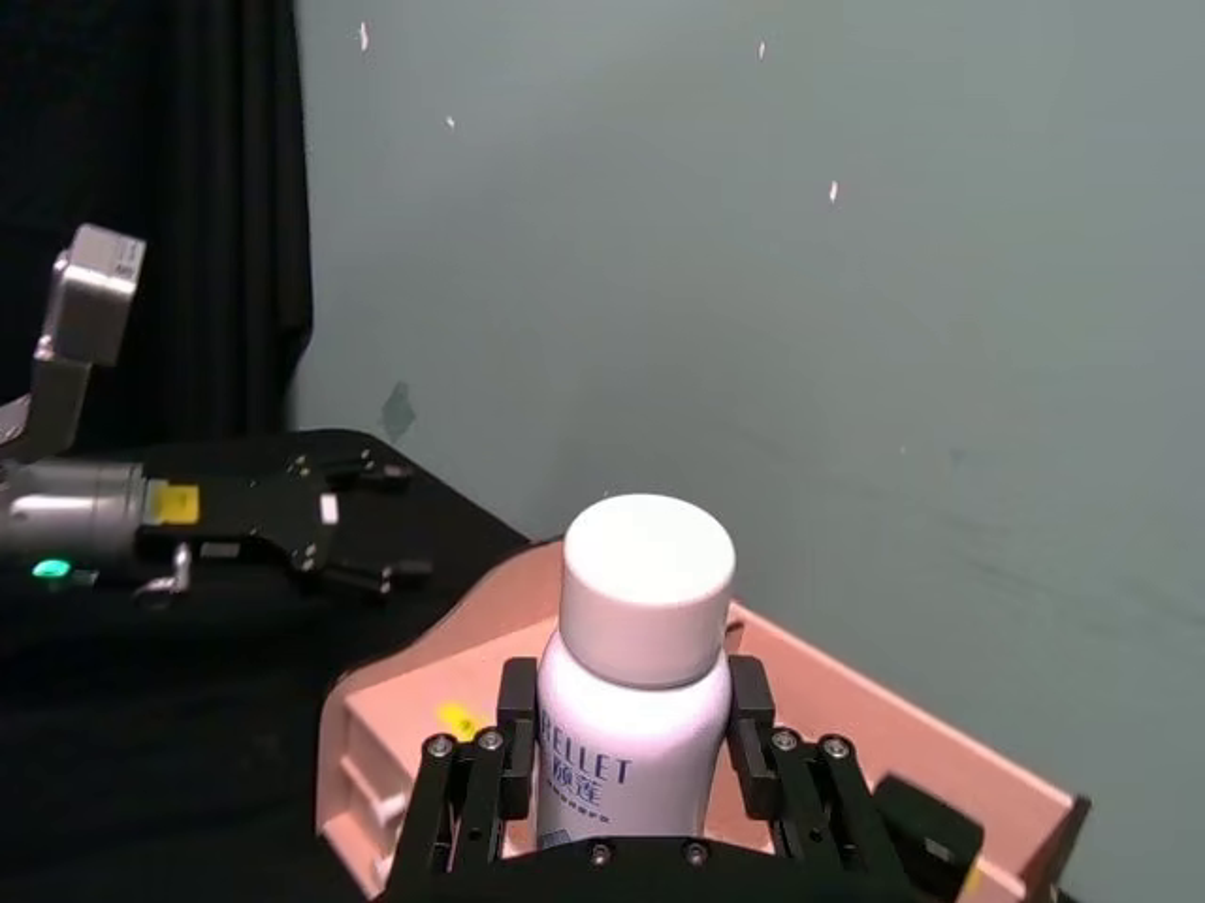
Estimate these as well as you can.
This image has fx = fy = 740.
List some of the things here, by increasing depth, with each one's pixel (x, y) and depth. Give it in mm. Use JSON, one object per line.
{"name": "pink plastic bin", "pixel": [375, 723], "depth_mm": 344}
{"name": "black curtain", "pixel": [176, 125], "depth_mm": 879}

